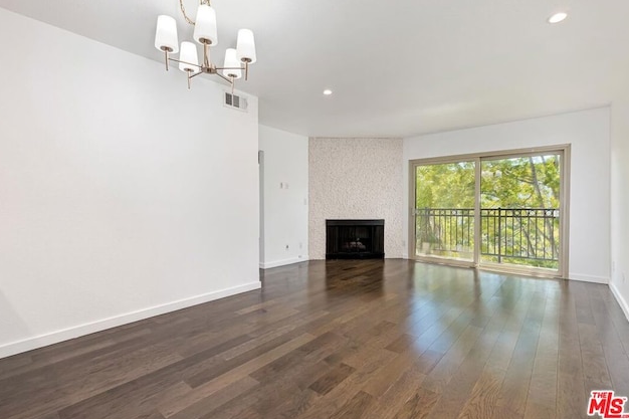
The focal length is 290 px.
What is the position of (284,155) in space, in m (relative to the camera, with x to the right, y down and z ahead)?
(-0.58, -1.05, 5.56)

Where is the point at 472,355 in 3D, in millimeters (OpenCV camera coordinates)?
(1181, 1089, 2139)

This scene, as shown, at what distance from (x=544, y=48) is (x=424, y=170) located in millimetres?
3443

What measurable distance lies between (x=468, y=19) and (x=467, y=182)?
3757mm

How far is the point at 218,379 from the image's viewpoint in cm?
185

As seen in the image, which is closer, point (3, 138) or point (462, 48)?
point (3, 138)

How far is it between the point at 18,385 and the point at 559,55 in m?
4.93

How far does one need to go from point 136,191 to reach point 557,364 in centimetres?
374

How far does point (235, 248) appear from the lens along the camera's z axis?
3.62m

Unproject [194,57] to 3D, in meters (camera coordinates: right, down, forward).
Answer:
(-0.95, -1.20, 2.27)

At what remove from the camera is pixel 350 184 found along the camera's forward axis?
614cm

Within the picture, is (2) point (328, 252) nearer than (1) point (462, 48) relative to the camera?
No

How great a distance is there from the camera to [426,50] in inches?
103

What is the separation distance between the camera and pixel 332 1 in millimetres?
1995

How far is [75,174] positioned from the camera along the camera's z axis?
2.43m

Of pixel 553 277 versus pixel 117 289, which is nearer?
pixel 117 289

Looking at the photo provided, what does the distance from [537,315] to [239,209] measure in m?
3.48

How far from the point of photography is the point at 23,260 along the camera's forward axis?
7.24ft

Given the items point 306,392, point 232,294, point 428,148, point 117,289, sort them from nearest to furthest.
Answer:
point 306,392 < point 117,289 < point 232,294 < point 428,148

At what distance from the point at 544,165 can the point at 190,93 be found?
17.4 feet

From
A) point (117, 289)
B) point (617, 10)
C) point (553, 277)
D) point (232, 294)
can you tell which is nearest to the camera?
point (617, 10)

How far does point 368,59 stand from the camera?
2798mm

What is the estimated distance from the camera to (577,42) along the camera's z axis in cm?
246
